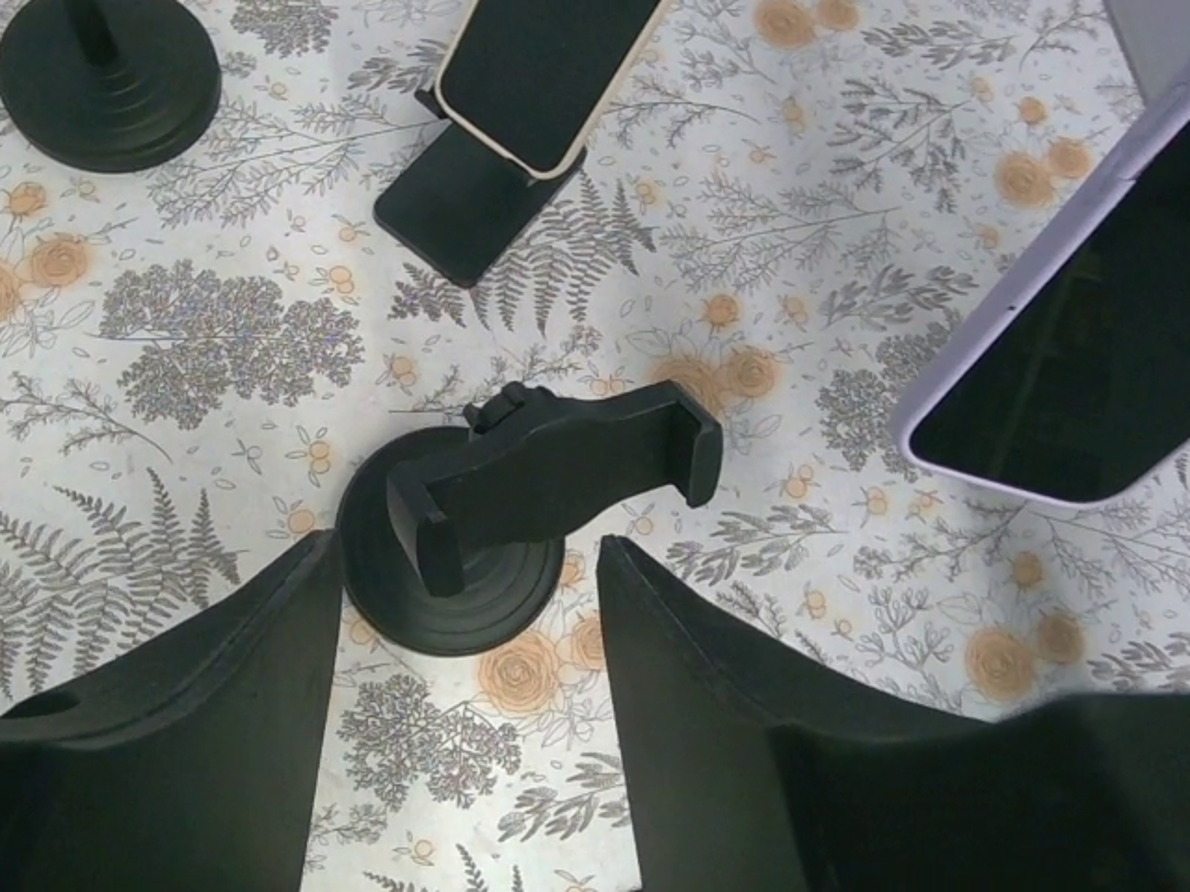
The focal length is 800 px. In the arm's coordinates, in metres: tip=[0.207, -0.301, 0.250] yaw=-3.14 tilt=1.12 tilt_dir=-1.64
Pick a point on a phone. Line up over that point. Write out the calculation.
Phone: pixel (538, 60)
Spot straight below the gripper: (457, 568)
Offset right in the image ≈ 0.045 m
Offset up in the image ≈ 0.236 m
Image right, in the arm's axes = (cos(yaw), sin(yaw)) = (cos(-3.14), sin(-3.14)) = (-1.000, -0.002)
Image up, in the arm's axes = (-sin(yaw), cos(yaw)) = (0.002, -1.000)
Move = offset right * image right + offset up * image up = 0.045 * (-1.000, -0.002) + 0.236 * (0.002, -1.000) = (-0.045, -0.236) m
Goal = tip + move = (0.207, -0.301) + (-0.045, -0.236) = (0.162, -0.537) m
Distance to move = sqrt((-0.045)^2 + (-0.236)^2) = 0.240 m
Lined up already (within 0.02 m)? 0.240 >= 0.02, so no
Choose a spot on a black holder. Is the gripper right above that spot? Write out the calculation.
Black holder: pixel (106, 65)
Spot straight below the gripper: (457, 568)
Offset right in the image ≈ -0.166 m
Offset up in the image ≈ 0.276 m
Image right, in the arm's axes = (cos(yaw), sin(yaw)) = (cos(-3.14), sin(-3.14)) = (-1.000, -0.002)
Image up, in the arm's axes = (-sin(yaw), cos(yaw)) = (0.002, -1.000)
Move = offset right * image right + offset up * image up = -0.166 * (-1.000, -0.002) + 0.276 * (0.002, -1.000) = (0.167, -0.276) m
Goal = tip + move = (0.207, -0.301) + (0.167, -0.276) = (0.374, -0.577) m
Distance to move = sqrt(0.167^2 + (-0.276)^2) = 0.323 m
Lined up (within 0.02 m)? 0.323 >= 0.02, so no
